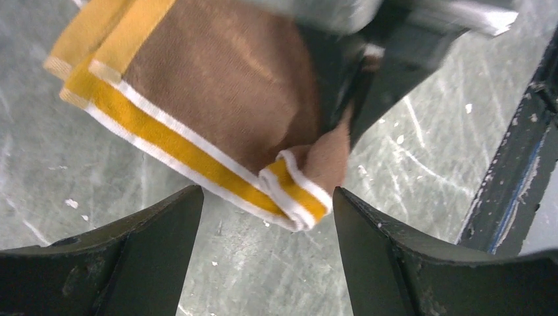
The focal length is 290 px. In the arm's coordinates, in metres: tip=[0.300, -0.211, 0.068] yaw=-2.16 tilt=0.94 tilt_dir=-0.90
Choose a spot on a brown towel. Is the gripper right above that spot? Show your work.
Brown towel: at (189, 72)
Where the gripper would land: (245, 185)
Offset right in the image ~ -0.036 m
Offset up in the image ~ 0.067 m
Image right, in the arm's axes = (cos(yaw), sin(yaw)) = (cos(-2.16), sin(-2.16)) = (-0.556, -0.831)
Image up, in the arm's axes = (-sin(yaw), cos(yaw)) = (0.831, -0.556)
Move = offset right * image right + offset up * image up = -0.036 * (-0.556, -0.831) + 0.067 * (0.831, -0.556) = (0.076, -0.007) m
New position = tip + move = (0.300, -0.211) + (0.076, -0.007) = (0.376, -0.218) m
Distance to move = sqrt(0.076**2 + (-0.007)**2) = 0.076 m
Lined up (within 0.02 m)? 0.076 >= 0.02, so no
